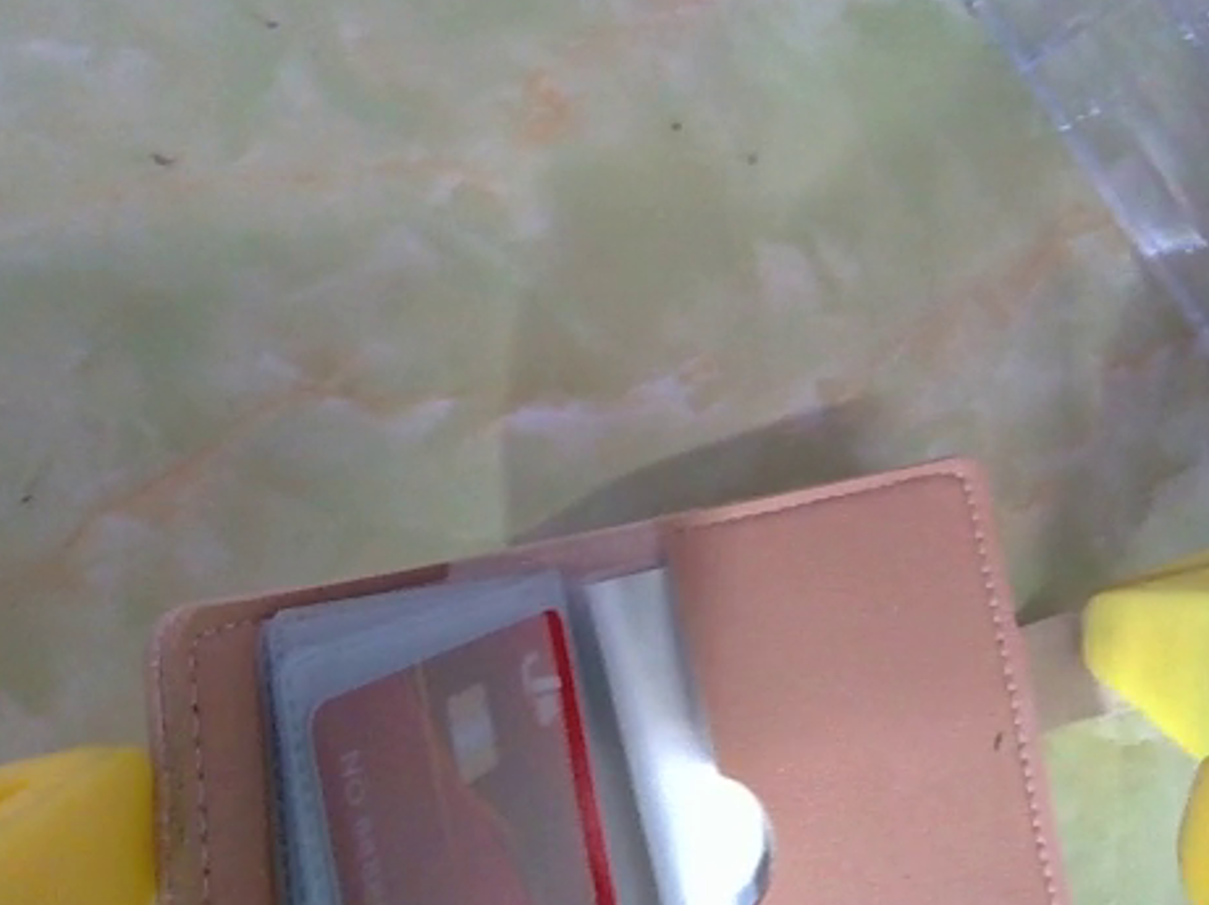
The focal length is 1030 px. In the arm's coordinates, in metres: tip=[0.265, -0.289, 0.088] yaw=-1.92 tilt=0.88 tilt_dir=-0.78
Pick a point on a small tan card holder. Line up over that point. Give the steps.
Small tan card holder: at (856, 759)
Where the gripper would land: (453, 718)
Error right in the image ≈ 0.055 m
Error up in the image ≈ -0.005 m
Image right, in the arm's axes = (cos(yaw), sin(yaw)) = (cos(-1.92), sin(-1.92)) = (-0.342, -0.940)
Image up, in the arm's axes = (-sin(yaw), cos(yaw)) = (0.940, -0.342)
Move = error right * image right + error up * image up = 0.055 * (-0.342, -0.940) + (-0.005) * (0.940, -0.342) = (-0.024, -0.050) m
Target = tip + move = (0.265, -0.289) + (-0.024, -0.050) = (0.241, -0.339) m
Distance to move = sqrt((-0.024)^2 + (-0.050)^2) = 0.055 m
Lined up before moving (within 0.02 m)? 0.055 >= 0.02, so no
